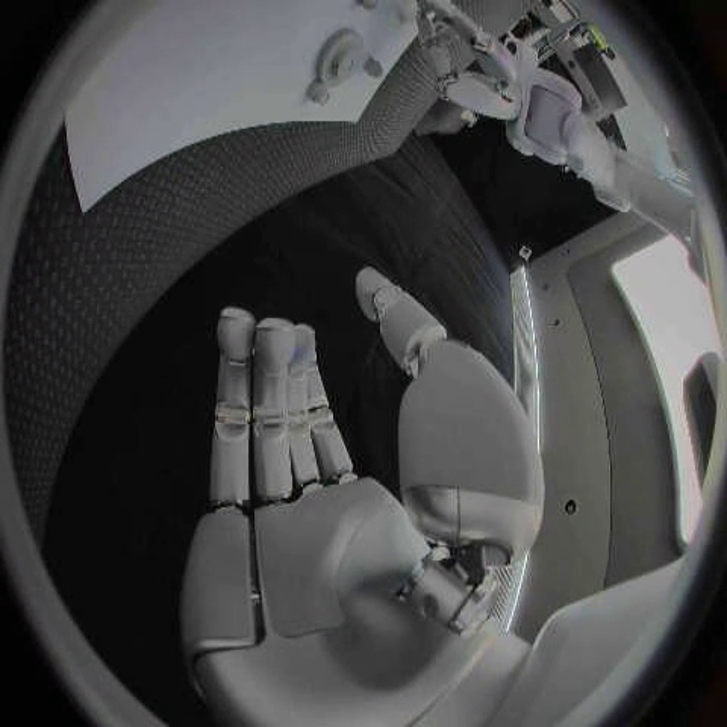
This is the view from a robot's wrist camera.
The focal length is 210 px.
Operator: Looking at this photo, what's the depth of pixel (321, 165)? In cm, please.
Robot: Depth: 31.9 cm.
Operator: So how far away from us is pixel (282, 165) in this picture? In cm, please.
Robot: Pixel (282, 165) sits about 22.8 cm away.
Operator: closest to cam between pixel (230, 208) and pixel (215, 167)?
Robot: I'd say pixel (215, 167).
